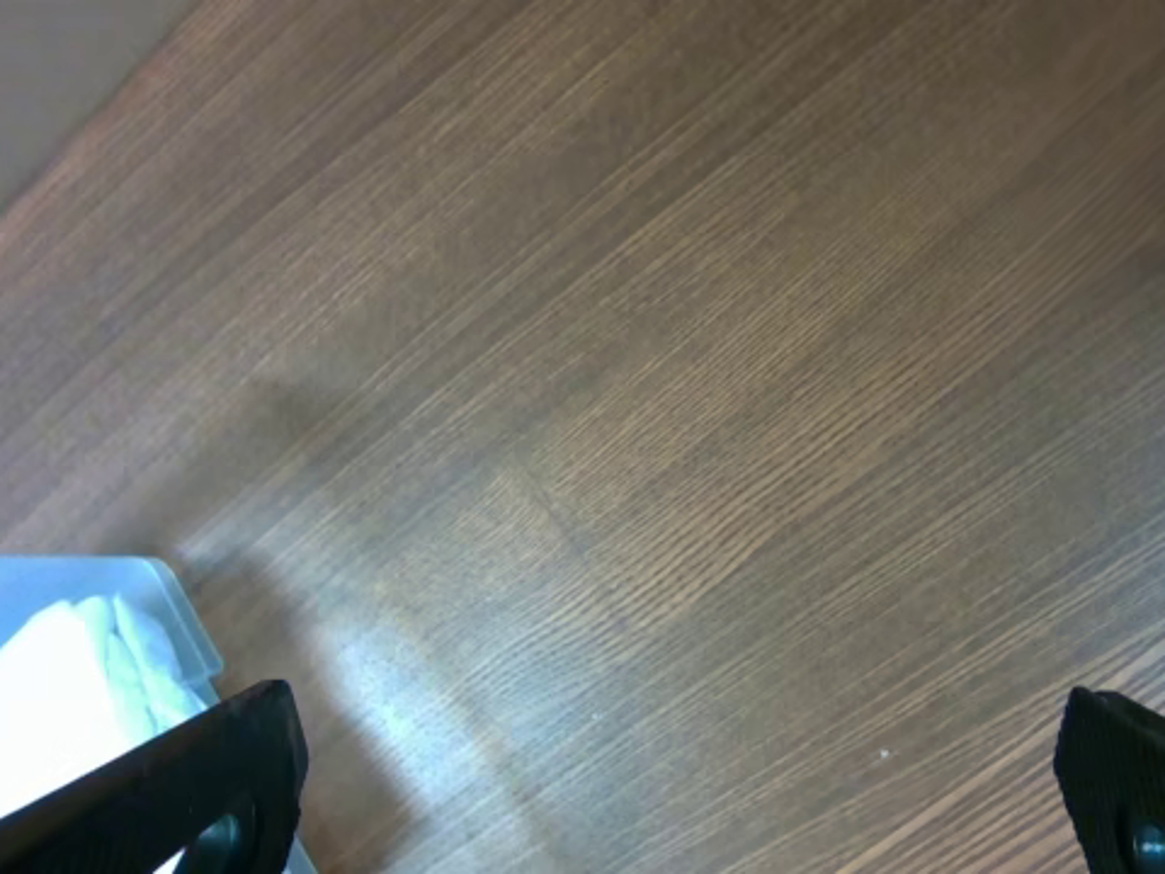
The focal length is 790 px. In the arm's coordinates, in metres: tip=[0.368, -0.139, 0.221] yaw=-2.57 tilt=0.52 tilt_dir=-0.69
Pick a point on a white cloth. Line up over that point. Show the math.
White cloth: at (40, 693)
Where the gripper would land: (797, 554)
Offset right in the image ≈ -0.306 m
Offset up in the image ≈ -0.060 m
Image right, in the arm's axes = (cos(yaw), sin(yaw)) = (cos(-2.57), sin(-2.57)) = (-0.841, -0.541)
Image up, in the arm's axes = (-sin(yaw), cos(yaw)) = (0.541, -0.841)
Move = offset right × image right + offset up × image up = -0.306 × (-0.841, -0.541) + (-0.060) × (0.541, -0.841) = (0.225, 0.216) m
New position = tip + move = (0.368, -0.139) + (0.225, 0.216) = (0.593, 0.077) m
Distance to move = √(0.225² + 0.216²) = 0.312 m
Lined up to begin with (within 0.02 m)? 0.312 ≥ 0.02, so no
